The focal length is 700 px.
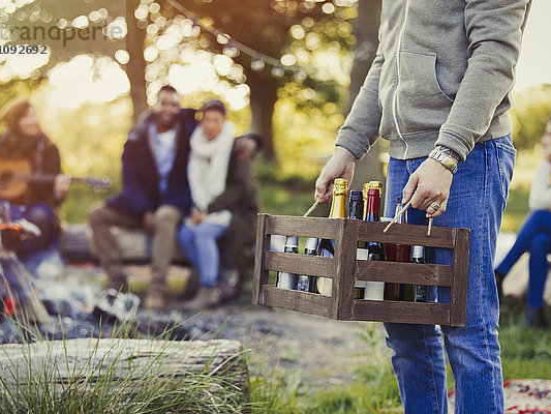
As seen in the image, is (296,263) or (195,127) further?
(195,127)

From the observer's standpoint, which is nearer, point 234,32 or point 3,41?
point 3,41

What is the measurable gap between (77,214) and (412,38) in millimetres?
9644

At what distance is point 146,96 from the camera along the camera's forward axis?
24.7 feet

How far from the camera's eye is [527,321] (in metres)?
4.62

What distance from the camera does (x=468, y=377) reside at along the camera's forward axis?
1.78 m

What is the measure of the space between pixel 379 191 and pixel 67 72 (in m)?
4.16

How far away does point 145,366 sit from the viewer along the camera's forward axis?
2.03 meters

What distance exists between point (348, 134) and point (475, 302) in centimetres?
66

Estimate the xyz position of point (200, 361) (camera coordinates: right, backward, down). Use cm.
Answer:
(-24, -218, 48)

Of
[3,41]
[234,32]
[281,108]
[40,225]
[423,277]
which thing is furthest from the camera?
[281,108]

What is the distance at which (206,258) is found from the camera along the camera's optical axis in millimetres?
5703

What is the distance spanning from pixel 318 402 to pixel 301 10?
6.82m

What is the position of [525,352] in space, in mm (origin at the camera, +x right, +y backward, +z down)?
(1430, -3985, 830)

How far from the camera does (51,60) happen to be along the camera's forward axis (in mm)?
4925

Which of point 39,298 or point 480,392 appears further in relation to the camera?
point 39,298

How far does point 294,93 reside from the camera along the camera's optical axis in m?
9.94

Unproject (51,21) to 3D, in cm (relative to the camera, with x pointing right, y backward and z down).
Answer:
(-126, -393, -104)

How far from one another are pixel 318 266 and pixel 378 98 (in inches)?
26.5

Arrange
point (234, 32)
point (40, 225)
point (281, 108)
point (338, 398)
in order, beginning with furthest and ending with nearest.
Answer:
point (281, 108), point (234, 32), point (40, 225), point (338, 398)

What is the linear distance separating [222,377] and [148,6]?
506 cm

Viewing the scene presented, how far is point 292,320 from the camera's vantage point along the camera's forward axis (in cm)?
538

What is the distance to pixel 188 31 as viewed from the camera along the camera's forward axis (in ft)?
24.3
